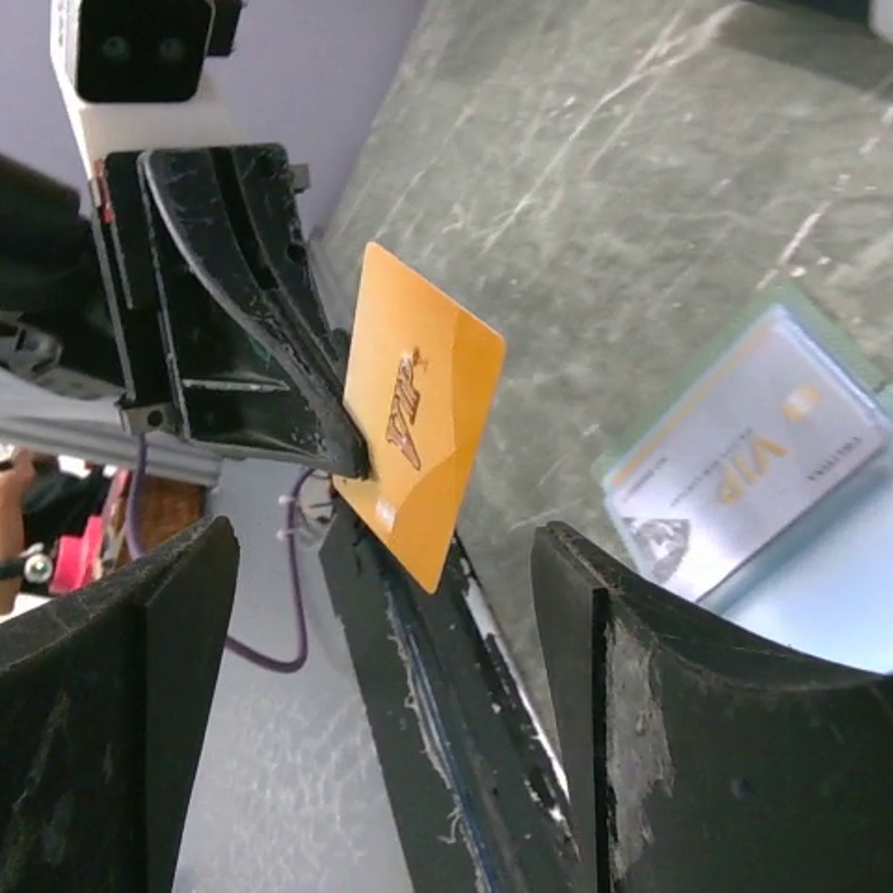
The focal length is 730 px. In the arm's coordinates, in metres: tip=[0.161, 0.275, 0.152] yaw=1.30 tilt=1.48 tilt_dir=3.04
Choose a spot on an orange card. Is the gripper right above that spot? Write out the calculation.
Orange card: pixel (417, 439)
Where the gripper would land: (803, 615)
Offset right in the image ≈ -0.023 m
Offset up in the image ≈ 0.036 m
Image right, in the arm's axes = (cos(yaw), sin(yaw)) = (cos(1.30), sin(1.30)) = (0.267, 0.964)
Image up, in the arm's axes = (-sin(yaw), cos(yaw)) = (-0.964, 0.267)
Move = offset right · image right + offset up · image up = -0.023 · (0.267, 0.964) + 0.036 · (-0.964, 0.267) = (-0.041, -0.013) m
Goal = tip + move = (0.161, 0.275) + (-0.041, -0.013) = (0.120, 0.262) m
Length of the move = √((-0.041)² + (-0.013)²) = 0.043 m
Lined up (within 0.02 m)? 0.043 ≥ 0.02, so no
